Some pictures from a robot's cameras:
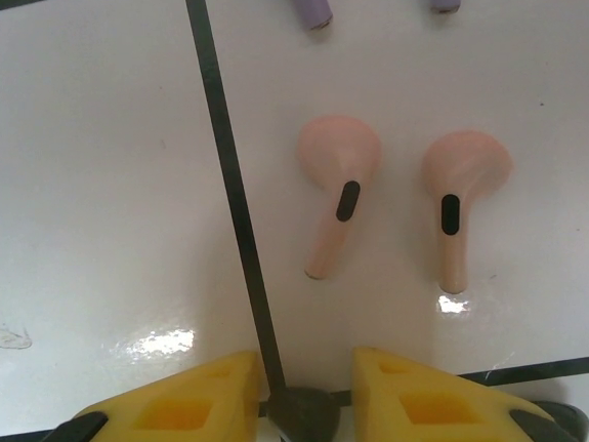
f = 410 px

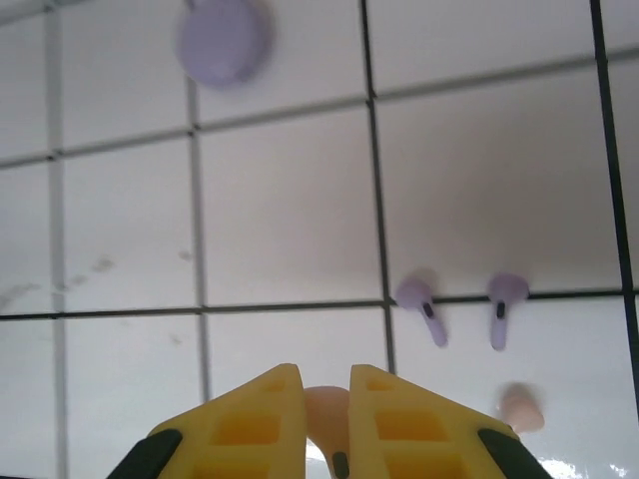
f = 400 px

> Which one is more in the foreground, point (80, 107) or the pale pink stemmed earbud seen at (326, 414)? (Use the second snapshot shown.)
The pale pink stemmed earbud seen at (326, 414) is in front.
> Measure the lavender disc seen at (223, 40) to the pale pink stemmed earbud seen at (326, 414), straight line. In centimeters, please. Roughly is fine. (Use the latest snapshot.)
They're about 18 centimeters apart.
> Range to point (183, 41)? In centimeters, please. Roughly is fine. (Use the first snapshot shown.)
Close to 8 centimeters.
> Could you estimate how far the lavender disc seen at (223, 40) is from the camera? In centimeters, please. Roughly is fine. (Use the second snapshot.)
The lavender disc seen at (223, 40) sits about 20 centimeters away.
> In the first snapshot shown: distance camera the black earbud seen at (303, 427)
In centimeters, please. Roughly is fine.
Roughly 9 centimeters from the viewpoint.
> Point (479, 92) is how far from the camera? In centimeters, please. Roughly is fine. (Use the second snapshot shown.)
Roughly 18 centimeters from the viewpoint.
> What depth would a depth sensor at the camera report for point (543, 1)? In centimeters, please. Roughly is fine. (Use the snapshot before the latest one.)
That's 8 centimeters.
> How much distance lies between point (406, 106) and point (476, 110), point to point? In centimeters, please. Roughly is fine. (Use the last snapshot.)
Around 3 centimeters, point to point.
